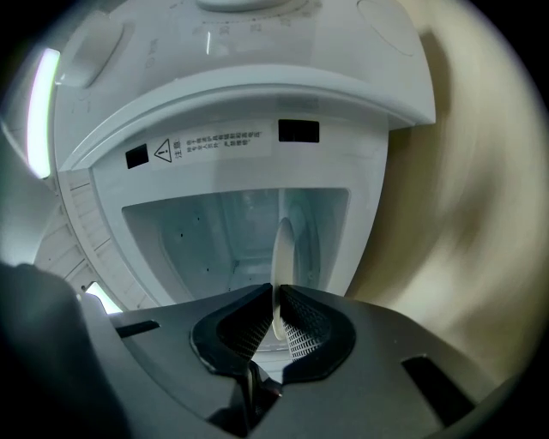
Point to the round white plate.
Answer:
(280, 244)

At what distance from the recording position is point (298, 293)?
8.8 cm

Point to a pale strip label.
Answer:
[215, 143]
